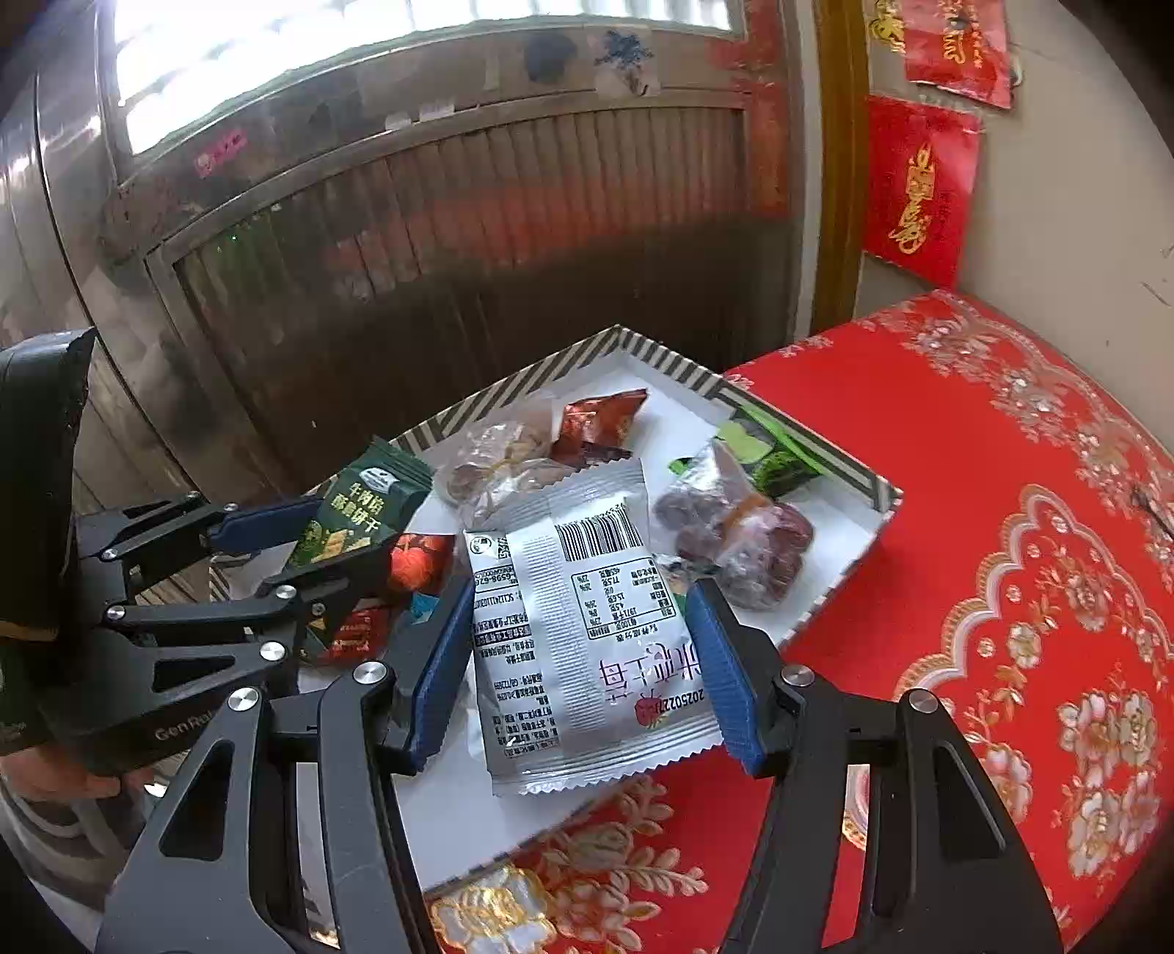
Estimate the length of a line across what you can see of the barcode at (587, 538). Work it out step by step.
Physical size ≈ 1.9 cm
Opposite edges: (562, 546), (632, 524)
Size in pixels = √((632 - 562)² + (546 - 524)²) = 73 px
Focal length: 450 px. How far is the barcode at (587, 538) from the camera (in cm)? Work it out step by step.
Depth = focal length · physical size / size in pixels = 450 · 1.9 / 73 = 11.7 cm
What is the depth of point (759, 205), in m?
0.47
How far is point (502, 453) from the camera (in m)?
0.23
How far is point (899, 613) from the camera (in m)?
0.17
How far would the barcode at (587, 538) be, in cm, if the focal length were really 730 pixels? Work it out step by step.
Depth = focal length · physical size / size in pixels = 730 · 1.9 / 73 = 19.0 cm
